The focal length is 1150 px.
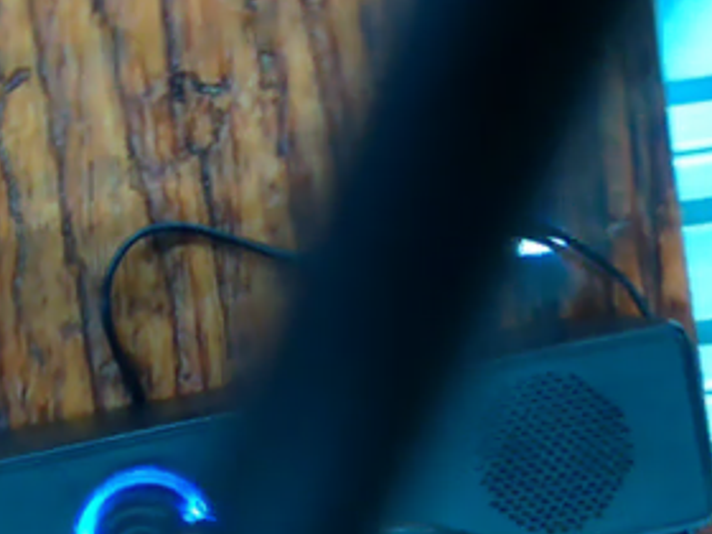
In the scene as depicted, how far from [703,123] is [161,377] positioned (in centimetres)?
19.7

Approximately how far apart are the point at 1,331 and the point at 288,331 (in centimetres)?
9.2

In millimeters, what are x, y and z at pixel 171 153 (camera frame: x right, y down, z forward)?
(-59, -36, 367)

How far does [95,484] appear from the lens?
12.21 inches

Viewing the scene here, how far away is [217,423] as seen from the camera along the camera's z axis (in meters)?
0.315

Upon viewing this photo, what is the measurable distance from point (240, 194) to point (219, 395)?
0.065 meters

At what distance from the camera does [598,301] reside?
380mm

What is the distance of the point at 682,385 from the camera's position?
12.76 inches

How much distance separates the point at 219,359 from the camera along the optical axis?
0.370m

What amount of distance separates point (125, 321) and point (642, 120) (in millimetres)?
181

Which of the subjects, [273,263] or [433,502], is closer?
[433,502]

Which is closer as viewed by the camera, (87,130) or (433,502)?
(433,502)

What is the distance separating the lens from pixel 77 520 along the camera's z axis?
0.310 m

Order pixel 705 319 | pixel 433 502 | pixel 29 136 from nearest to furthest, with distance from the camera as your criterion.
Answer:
pixel 433 502 → pixel 29 136 → pixel 705 319

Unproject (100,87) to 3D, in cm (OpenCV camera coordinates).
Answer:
(-8.2, -5.8, 36.4)

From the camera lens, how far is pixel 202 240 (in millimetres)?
368

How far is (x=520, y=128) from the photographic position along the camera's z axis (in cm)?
38.1

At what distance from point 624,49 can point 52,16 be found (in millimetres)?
187

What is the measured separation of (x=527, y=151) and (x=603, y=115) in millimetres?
28

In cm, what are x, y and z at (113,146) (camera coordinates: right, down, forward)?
(-7.8, -3.9, 36.5)

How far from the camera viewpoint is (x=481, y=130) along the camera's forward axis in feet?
1.244

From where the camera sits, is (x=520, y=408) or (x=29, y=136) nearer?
(x=520, y=408)

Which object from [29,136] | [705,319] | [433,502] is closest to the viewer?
[433,502]
